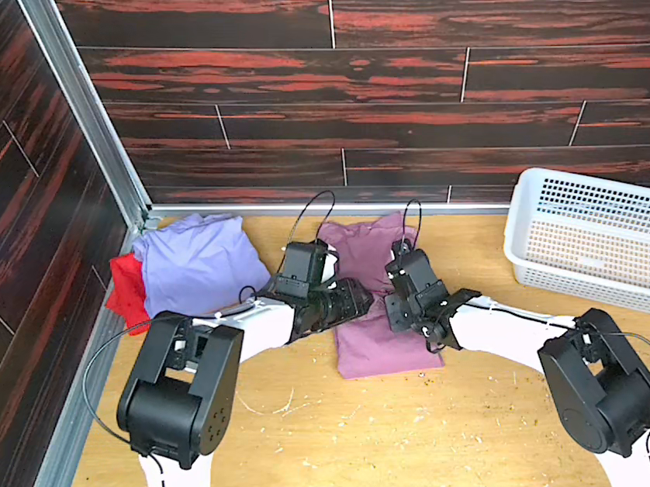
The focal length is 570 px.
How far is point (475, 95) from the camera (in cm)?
103.3
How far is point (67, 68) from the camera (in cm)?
95.9
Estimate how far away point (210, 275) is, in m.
1.047
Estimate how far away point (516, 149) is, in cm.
113.0
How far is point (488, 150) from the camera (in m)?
1.133
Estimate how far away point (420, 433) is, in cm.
92.4
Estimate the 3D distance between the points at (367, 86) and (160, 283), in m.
0.513
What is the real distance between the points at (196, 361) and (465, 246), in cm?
70.1
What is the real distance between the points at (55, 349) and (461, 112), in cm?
83.4
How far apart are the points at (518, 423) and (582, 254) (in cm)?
39.2
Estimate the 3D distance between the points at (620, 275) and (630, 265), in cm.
3.5
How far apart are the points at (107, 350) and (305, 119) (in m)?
0.561
